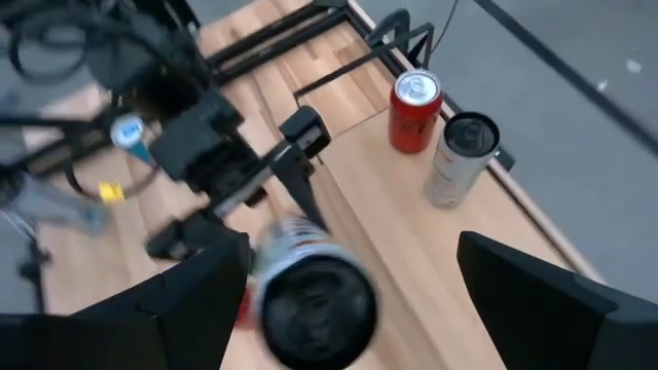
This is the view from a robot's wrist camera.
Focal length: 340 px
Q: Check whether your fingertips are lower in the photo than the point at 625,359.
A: no
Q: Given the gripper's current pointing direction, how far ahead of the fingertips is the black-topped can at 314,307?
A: ~1.9 centimetres
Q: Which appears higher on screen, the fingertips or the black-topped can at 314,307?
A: the fingertips
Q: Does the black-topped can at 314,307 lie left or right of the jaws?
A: left
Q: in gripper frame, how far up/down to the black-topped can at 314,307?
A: down 4.2 centimetres
